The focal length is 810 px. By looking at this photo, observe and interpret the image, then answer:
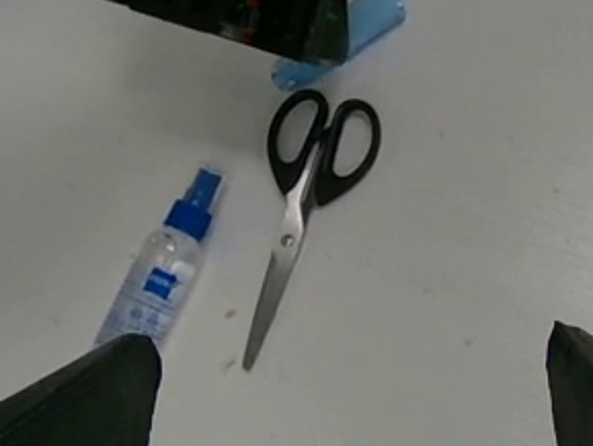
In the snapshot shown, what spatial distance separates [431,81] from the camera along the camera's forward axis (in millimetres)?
446

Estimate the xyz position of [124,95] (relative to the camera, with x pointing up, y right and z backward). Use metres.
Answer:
(0.077, -0.103, -0.504)

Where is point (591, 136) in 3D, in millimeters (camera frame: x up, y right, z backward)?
(45, 154, -410)

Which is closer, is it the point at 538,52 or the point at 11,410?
the point at 11,410

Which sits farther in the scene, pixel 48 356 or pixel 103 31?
pixel 103 31

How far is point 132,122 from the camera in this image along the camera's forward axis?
0.50m

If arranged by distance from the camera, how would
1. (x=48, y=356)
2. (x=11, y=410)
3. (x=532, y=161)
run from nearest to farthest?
(x=11, y=410) < (x=532, y=161) < (x=48, y=356)

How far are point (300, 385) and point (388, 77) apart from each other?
0.578ft

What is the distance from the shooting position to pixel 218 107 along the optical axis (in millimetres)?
482

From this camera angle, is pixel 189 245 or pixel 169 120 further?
pixel 169 120

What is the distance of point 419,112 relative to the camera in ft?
1.45

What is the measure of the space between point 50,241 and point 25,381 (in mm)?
81

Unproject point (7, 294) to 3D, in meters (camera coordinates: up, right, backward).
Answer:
(-0.042, -0.167, -0.487)

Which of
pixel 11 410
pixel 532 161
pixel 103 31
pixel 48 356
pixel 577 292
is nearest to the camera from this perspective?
pixel 11 410

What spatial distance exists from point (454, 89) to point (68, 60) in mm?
244

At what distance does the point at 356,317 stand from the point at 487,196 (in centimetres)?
9.3

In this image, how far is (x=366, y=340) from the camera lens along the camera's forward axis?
0.42m

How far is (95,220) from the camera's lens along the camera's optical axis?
0.48 m

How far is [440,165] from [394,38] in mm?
82

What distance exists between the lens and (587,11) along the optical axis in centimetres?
43.0

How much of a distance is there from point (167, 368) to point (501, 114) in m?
0.23

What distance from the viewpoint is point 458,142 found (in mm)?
431

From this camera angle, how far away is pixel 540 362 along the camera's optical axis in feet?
1.27
